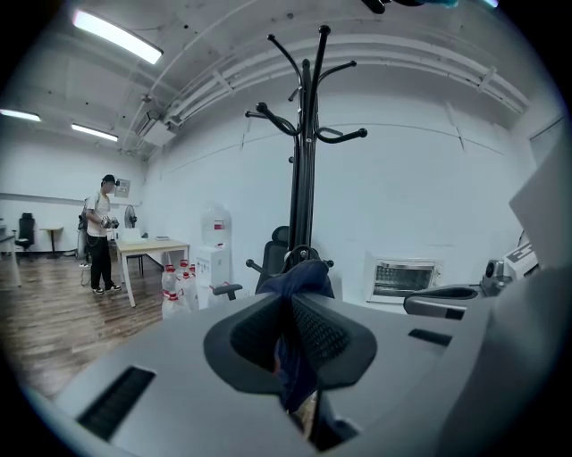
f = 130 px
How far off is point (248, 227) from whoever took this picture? It's 58.2 in away.
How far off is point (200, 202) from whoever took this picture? It's 72.7 in away.
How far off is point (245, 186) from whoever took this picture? It's 59.8 in away.
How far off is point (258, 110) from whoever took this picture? It's 8.4 in away.
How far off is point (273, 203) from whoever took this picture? It's 54.1 in away.
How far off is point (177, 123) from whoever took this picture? It's 68.9 in away.
